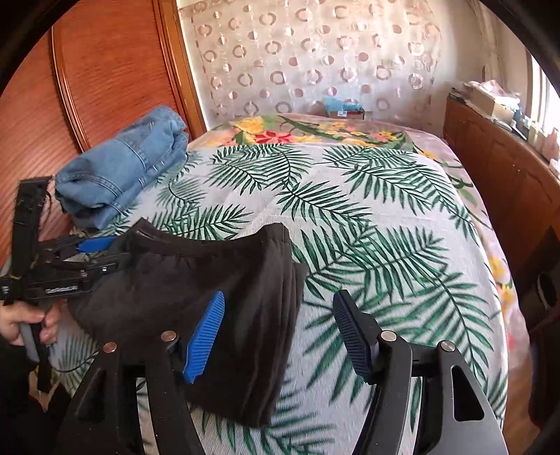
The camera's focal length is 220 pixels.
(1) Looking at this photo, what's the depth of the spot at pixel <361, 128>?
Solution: It's about 1.090 meters away.
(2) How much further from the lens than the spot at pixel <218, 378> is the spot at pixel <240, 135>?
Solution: That's about 0.978 meters.
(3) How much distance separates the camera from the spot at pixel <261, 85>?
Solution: Its depth is about 1.680 meters.
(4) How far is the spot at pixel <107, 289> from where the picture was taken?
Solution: Maybe 0.163 meters.
